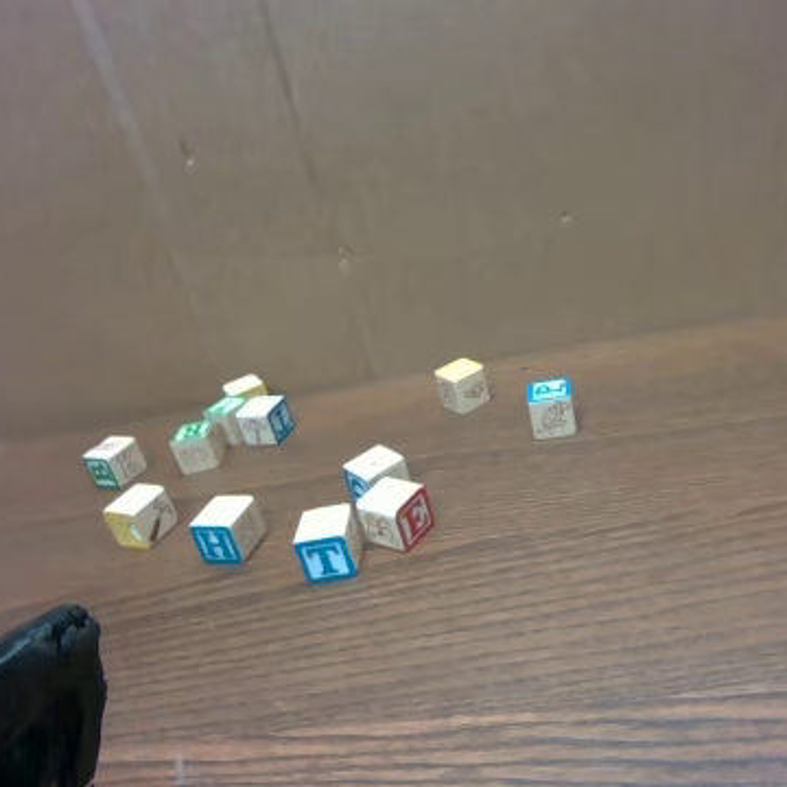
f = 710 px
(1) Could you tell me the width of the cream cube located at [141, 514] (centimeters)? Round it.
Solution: I'd estimate 4 cm.
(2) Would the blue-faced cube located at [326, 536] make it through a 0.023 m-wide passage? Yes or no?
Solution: No
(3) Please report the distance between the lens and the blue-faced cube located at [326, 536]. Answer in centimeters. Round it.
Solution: 39 cm, roughly.
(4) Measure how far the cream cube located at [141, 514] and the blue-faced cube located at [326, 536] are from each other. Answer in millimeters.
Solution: Estimated: 158 mm.
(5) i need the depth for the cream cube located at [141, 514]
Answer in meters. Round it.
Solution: The cream cube located at [141, 514] sits about 0.47 m away.
